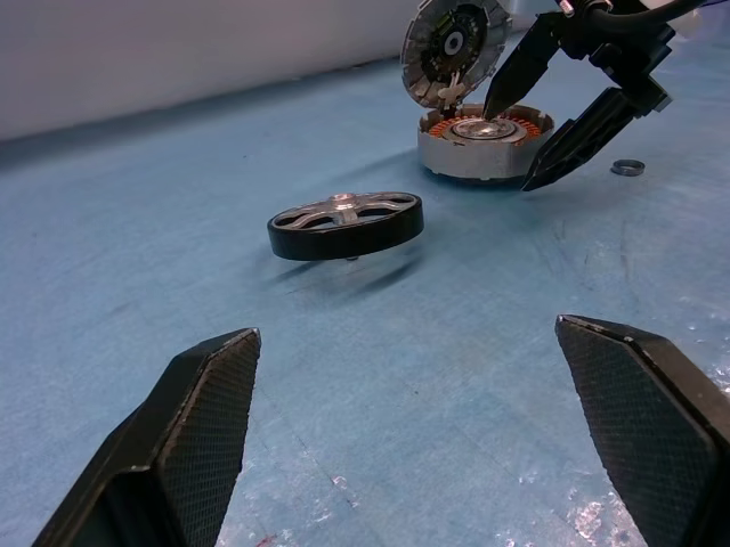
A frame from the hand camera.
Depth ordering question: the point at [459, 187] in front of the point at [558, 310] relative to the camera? No
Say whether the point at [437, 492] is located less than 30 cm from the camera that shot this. Yes
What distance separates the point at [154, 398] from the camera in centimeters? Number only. 7.2
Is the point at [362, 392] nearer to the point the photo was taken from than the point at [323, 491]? No
